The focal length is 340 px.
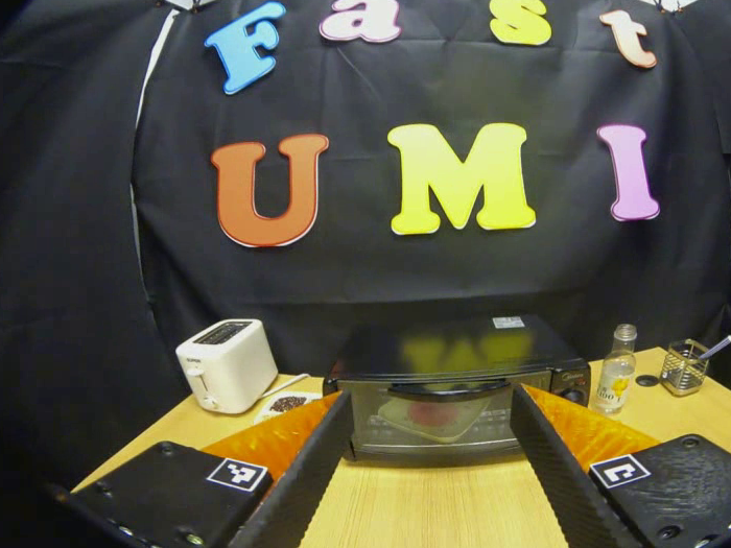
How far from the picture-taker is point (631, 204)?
582 millimetres

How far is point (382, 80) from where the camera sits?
660 millimetres

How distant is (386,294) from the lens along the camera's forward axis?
0.714 meters

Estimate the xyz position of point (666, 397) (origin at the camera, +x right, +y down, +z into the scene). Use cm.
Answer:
(50.3, 26.8, 36.6)

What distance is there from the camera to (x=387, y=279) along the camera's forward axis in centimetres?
71.5

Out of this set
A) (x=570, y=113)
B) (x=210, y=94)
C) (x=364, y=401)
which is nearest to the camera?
(x=364, y=401)

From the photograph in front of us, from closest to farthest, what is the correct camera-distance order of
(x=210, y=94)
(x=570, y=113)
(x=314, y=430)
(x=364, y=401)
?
(x=314, y=430) → (x=364, y=401) → (x=570, y=113) → (x=210, y=94)

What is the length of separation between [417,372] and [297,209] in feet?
1.689

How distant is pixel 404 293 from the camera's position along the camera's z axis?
707 mm

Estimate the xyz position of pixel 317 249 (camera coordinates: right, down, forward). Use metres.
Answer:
(-0.107, -0.059, 0.738)

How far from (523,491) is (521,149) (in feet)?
2.397

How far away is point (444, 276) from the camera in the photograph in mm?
692

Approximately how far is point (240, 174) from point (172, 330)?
0.527 metres

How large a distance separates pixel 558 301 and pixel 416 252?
34.5 centimetres

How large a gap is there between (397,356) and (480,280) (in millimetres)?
346

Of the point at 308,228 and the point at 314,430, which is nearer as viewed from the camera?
the point at 314,430

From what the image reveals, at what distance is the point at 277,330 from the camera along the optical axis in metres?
0.774

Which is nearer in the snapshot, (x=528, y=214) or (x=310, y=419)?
(x=310, y=419)

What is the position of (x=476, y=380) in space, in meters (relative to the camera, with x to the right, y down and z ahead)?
(0.115, 0.133, 0.331)

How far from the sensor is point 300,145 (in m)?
0.710

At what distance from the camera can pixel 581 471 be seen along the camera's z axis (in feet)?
0.206

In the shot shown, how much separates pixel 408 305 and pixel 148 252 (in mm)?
718

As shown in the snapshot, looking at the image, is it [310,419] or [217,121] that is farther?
[217,121]
